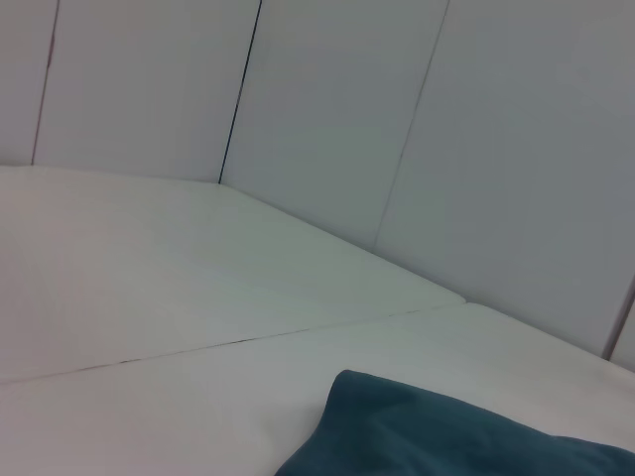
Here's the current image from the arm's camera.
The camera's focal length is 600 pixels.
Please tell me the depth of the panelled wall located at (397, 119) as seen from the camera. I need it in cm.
97.7 cm.
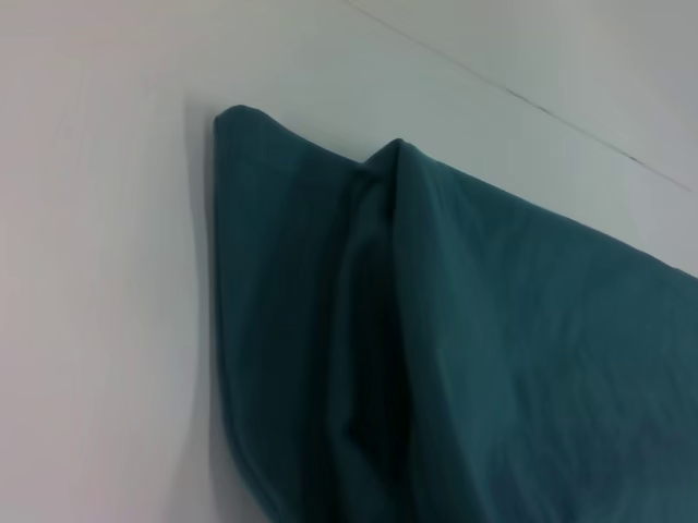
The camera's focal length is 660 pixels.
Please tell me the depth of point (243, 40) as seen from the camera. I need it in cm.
29.2 cm.
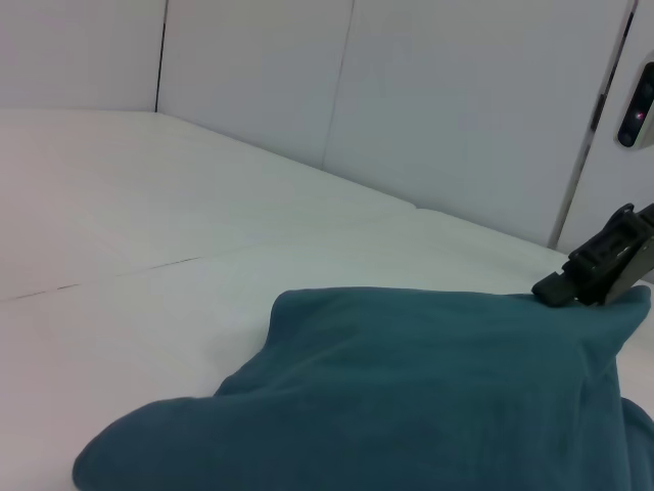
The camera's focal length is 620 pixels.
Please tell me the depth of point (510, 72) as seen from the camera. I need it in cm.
82.9 cm.
